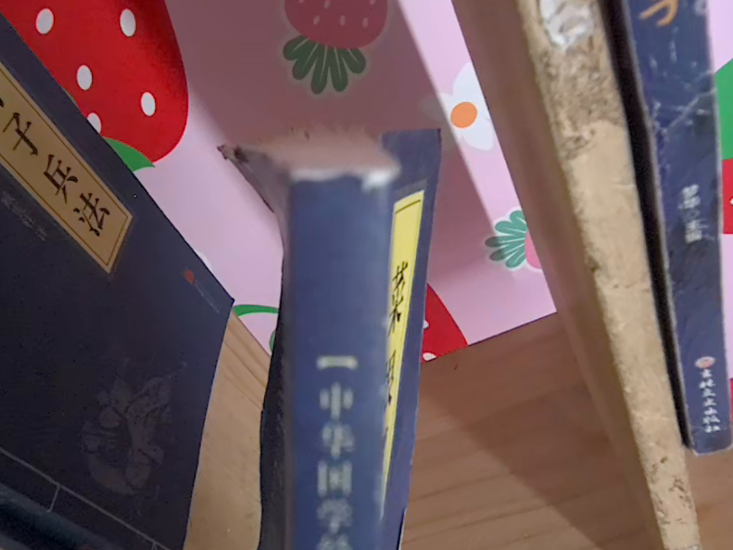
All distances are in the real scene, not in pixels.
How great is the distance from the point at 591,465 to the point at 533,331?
105 mm

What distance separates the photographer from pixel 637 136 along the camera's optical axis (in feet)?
0.42

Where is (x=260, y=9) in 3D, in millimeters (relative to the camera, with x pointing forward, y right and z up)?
(374, -66, 151)

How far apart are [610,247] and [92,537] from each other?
191 millimetres

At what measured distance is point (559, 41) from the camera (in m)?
0.11

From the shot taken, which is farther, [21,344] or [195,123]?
[195,123]

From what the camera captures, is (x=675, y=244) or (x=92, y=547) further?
(x=92, y=547)

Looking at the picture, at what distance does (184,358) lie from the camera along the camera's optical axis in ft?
0.92

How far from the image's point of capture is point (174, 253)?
0.29m

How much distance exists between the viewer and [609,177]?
0.435 ft

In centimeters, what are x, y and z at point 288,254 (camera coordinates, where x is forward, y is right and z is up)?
(5.7, -0.7, 0.2)

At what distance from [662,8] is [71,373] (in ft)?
0.68

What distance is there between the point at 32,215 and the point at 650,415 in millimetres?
213

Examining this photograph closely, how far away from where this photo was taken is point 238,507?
0.33 meters

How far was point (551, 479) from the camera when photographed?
1.247 feet

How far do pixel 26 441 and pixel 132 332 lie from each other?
63mm

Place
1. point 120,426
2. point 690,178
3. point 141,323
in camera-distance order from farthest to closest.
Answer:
point 141,323
point 120,426
point 690,178

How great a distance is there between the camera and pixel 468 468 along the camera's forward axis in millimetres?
406

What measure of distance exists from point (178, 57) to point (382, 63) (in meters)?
0.13

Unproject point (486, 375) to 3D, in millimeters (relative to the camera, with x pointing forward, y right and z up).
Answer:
(446, 83, -66)

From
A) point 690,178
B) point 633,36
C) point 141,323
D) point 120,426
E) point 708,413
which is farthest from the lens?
point 141,323

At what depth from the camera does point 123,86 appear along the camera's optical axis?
39.5cm

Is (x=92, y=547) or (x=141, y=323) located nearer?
(x=92, y=547)
